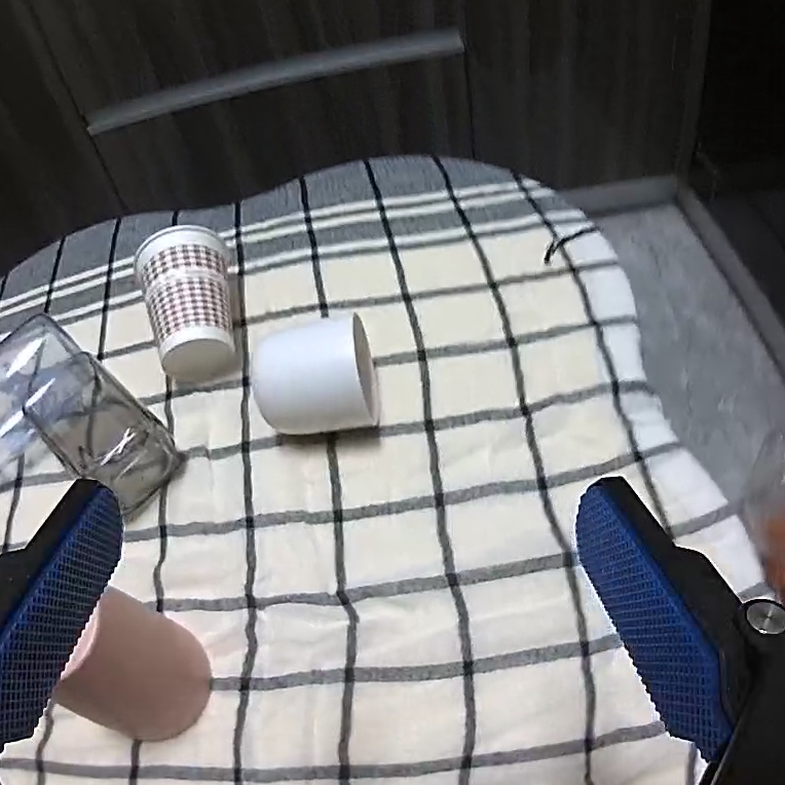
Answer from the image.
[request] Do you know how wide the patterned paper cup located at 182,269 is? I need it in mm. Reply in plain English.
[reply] From the image, the width of the patterned paper cup located at 182,269 is estimated at 59 millimeters.
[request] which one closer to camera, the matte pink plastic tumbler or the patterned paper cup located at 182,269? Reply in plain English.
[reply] When the matte pink plastic tumbler and the patterned paper cup located at 182,269 are compared by distance to the camera, the closer is the matte pink plastic tumbler.
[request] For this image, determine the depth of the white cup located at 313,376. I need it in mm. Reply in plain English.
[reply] The white cup located at 313,376 is at a depth of 353 millimeters.
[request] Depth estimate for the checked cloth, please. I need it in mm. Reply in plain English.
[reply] Looking through the camera, the checked cloth is about 257 millimeters away.
